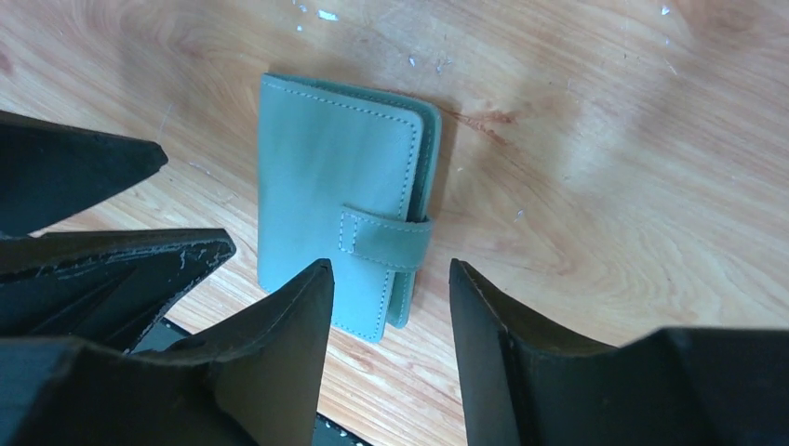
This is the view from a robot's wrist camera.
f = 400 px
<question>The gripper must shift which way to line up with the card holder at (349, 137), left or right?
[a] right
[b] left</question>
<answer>b</answer>
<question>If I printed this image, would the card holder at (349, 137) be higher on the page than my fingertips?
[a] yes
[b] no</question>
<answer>a</answer>
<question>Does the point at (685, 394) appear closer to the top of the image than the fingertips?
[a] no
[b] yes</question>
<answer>a</answer>
